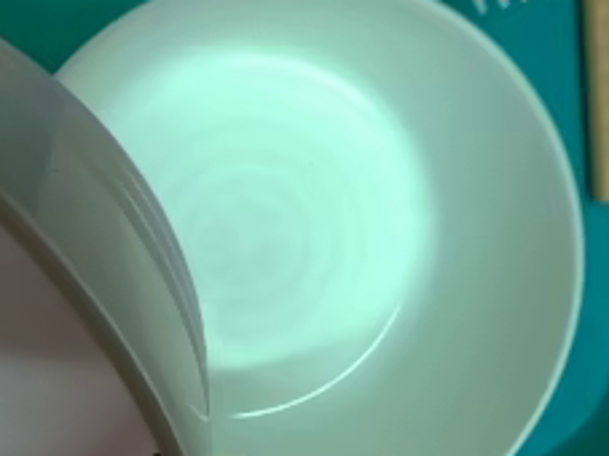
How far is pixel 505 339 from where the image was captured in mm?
199

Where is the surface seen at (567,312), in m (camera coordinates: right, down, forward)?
(0.053, 0.017, 0.187)

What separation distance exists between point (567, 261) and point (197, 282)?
0.08 metres

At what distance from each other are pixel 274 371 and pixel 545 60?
10.3 cm

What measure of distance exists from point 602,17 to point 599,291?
71 mm

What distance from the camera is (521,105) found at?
178 millimetres

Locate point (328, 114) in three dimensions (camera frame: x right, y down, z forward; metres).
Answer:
(0.005, -0.028, 0.210)

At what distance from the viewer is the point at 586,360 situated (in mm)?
244

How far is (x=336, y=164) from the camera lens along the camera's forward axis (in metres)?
0.21

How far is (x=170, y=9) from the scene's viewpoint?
0.16 meters

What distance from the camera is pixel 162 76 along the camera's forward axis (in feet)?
0.62

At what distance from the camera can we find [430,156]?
0.696 feet

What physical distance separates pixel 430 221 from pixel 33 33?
10.5 cm

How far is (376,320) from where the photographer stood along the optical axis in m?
0.22

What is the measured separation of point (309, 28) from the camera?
18.4cm

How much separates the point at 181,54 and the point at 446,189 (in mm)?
72

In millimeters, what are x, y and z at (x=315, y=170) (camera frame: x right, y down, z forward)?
(2, -14, 213)

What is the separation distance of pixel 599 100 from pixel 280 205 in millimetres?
86
